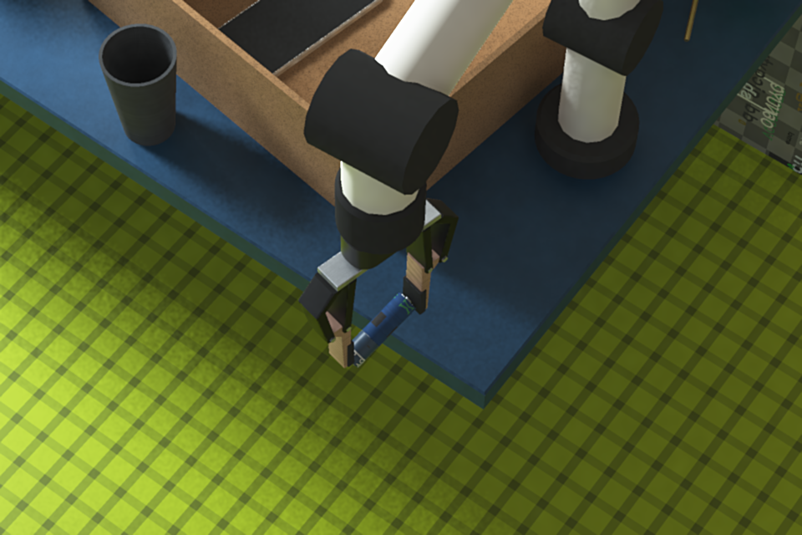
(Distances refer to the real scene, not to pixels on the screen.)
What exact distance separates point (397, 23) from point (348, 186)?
0.587 metres

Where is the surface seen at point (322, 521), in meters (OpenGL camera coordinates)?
(-0.089, -0.290, -2.374)

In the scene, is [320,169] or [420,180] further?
[320,169]

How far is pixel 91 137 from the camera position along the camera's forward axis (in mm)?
1918

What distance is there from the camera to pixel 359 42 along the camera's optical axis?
1.972 m

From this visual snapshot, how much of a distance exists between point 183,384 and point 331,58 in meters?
0.634

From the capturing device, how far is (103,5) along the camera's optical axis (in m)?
1.979

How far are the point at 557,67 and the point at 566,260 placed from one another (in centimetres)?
20.1

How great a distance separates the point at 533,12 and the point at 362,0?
0.538 ft

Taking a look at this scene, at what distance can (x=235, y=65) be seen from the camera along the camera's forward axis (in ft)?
6.034

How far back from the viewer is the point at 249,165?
190.3 cm

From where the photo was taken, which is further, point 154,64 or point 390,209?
point 154,64

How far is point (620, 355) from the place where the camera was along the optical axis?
97.95 inches

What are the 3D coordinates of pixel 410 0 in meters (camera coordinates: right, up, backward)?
(0.009, 0.257, -1.998)

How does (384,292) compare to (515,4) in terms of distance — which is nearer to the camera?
(384,292)

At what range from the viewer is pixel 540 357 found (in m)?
2.486

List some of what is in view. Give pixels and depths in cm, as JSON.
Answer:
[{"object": "battery", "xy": [381, 328], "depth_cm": 160.5}]

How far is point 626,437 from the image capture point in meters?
2.432
